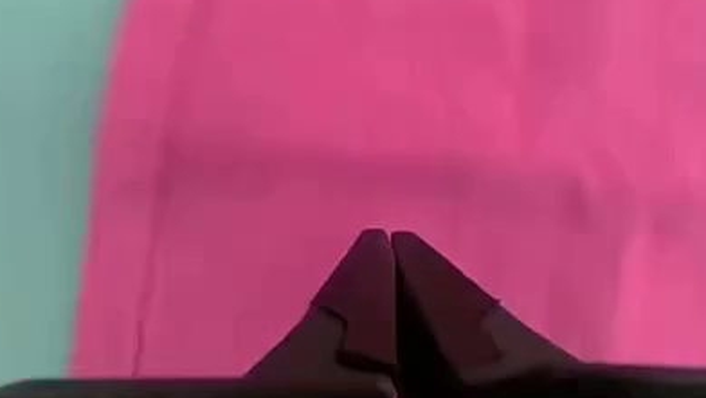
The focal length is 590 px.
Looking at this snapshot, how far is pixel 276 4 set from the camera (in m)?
0.122

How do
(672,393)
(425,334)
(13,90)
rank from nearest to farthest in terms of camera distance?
(672,393), (425,334), (13,90)

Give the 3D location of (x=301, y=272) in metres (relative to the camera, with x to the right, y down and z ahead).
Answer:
(-0.011, 0.016, 0.130)

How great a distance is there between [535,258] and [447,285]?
2.62 inches

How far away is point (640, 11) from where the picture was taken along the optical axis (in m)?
0.139

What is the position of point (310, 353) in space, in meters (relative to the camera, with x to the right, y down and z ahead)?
(-0.005, 0.016, 0.064)

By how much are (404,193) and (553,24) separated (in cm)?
5.3

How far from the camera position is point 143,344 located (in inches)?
4.88

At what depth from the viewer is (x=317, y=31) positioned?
125mm

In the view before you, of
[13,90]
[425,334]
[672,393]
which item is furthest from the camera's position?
[13,90]

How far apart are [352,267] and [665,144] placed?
97 millimetres

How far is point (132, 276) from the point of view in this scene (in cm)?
12.2

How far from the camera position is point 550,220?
0.141 meters

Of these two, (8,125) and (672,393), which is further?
(8,125)

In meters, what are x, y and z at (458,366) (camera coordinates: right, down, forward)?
(0.011, 0.017, 0.063)

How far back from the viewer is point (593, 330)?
145mm

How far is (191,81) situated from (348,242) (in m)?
0.049

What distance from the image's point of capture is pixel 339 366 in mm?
61

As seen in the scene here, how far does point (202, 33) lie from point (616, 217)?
105 mm

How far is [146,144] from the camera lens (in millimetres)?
118

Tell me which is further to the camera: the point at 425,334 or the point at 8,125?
the point at 8,125

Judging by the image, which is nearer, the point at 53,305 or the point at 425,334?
the point at 425,334

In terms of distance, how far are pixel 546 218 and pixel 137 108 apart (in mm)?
95
